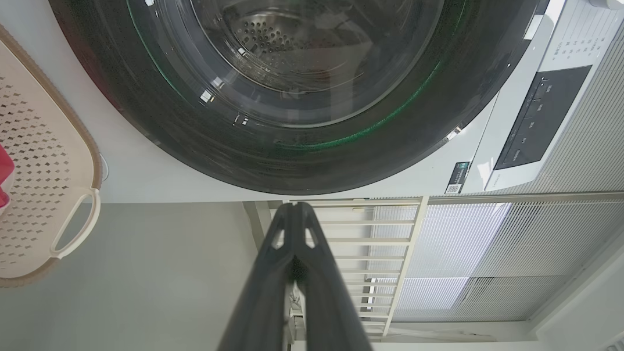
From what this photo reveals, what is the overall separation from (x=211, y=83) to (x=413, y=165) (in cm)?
30.1

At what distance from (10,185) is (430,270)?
2.443 meters

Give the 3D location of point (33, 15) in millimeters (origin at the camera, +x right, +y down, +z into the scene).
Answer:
(-333, -194, 307)

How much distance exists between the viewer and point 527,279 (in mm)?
2266

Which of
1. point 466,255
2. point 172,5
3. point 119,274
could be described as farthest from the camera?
point 466,255

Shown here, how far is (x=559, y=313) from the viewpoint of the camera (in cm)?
230.5

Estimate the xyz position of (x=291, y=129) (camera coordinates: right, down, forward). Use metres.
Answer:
(-0.029, -0.064, 0.405)

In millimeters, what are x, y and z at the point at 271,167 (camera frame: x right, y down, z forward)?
(-57, -12, 403)

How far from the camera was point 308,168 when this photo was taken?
1.322 ft

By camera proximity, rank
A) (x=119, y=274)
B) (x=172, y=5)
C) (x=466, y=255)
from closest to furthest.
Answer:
(x=172, y=5)
(x=119, y=274)
(x=466, y=255)

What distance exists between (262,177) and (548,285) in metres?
2.881

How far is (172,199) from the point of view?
45.0 centimetres

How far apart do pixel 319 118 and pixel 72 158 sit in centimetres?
37.2

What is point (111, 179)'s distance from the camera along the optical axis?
43.8cm

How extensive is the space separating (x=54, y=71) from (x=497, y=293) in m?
3.011

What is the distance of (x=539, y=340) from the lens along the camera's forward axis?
2459 mm

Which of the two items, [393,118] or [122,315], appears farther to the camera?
[122,315]

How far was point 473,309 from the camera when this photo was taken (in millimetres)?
2554

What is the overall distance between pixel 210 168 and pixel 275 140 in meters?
0.101

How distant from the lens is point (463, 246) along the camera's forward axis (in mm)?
2082

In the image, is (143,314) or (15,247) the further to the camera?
(143,314)

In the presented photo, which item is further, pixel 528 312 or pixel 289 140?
pixel 528 312

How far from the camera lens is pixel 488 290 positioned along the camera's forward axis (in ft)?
7.819
